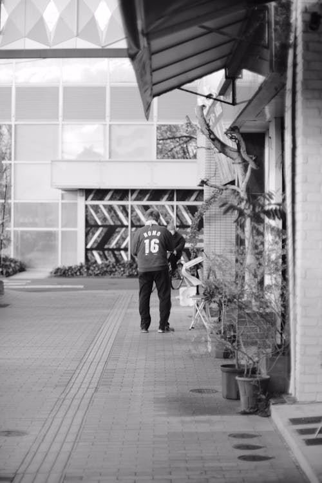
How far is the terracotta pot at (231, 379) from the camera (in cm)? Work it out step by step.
Edges: (231, 363), (231, 400)
Actual size ≈ 34.7 cm
Apparent size = 400 − 363 = 37 px
Focal length ≈ 880 px
Depth = focal length × actual size / apparent size = 880 × 34.7 / 37 = 825.3 cm
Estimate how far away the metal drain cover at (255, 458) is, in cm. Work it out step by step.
Edges: (237, 457), (272, 458)
Actual size ≈ 24.7 cm
Apparent size = √((272 − 237)² + (458 − 457)²) = 35 px
Depth = focal length × actual size / apparent size = 880 × 24.7 / 35 = 621.0 cm
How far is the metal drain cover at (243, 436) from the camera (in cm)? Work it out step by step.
Edges: (228, 435), (259, 435)
Actual size ≈ 24.6 cm
Apparent size = 259 − 228 = 31 px
Depth = focal length × actual size / apparent size = 880 × 24.6 / 31 = 698.3 cm
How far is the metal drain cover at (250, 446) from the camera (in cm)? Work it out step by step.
Edges: (233, 446), (263, 446)
Actual size ≈ 22.6 cm
Apparent size = 263 − 233 = 30 px
Depth = focal length × actual size / apparent size = 880 × 22.6 / 30 = 662.9 cm
